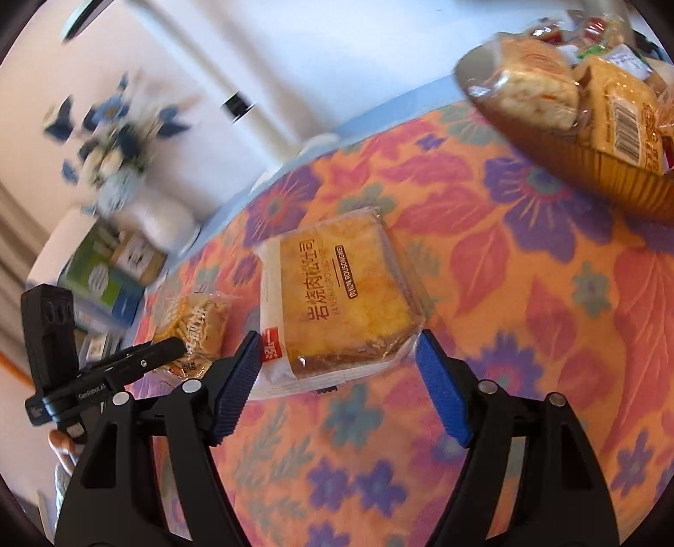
(1) Of the two, point (x=244, y=147) and the flowered table near (x=528, y=335), which one is farther back?
Solution: Out of point (x=244, y=147) and the flowered table near (x=528, y=335), the one further from the camera is point (x=244, y=147).
(2) When you look at this photo, can you tell me which of the two, point (x=398, y=56) or the toast packet near (x=335, y=297), is positioned farther away from the camera that took it?
Solution: Of the pair point (x=398, y=56) and the toast packet near (x=335, y=297), the one farther out is point (x=398, y=56).
(3) Camera distance of point (x=379, y=327) (centimetres)?
Solution: The picture puts point (x=379, y=327) at a depth of 12.6 cm.
